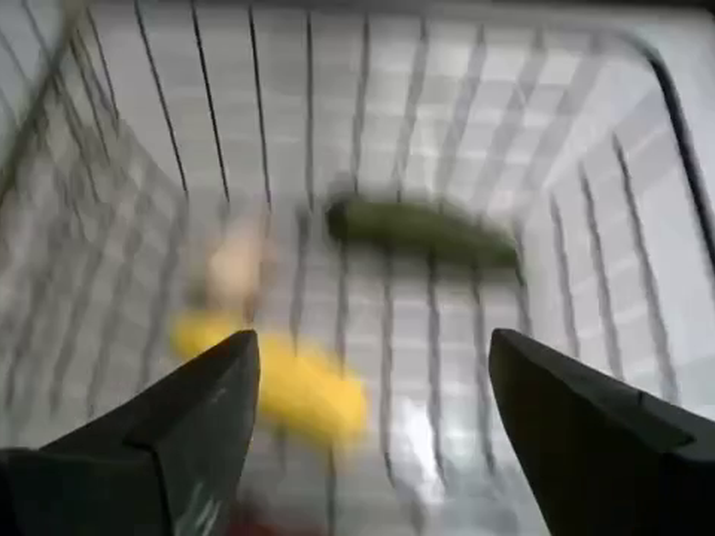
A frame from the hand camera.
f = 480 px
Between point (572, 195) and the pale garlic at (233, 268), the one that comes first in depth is the pale garlic at (233, 268).
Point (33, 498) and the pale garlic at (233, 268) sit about twenty-nine centimetres from each other.
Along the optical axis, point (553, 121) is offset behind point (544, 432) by thirty-two centimetres.
